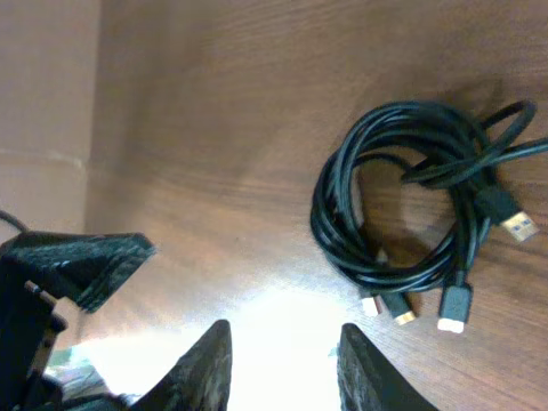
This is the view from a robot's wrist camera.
[INFO] the spot at (386, 391) camera depth: 0.060 metres
[INFO] lens-to-spot at (297, 33) distance: 0.332 metres
[INFO] measured depth of the spot at (47, 200): 0.762 metres
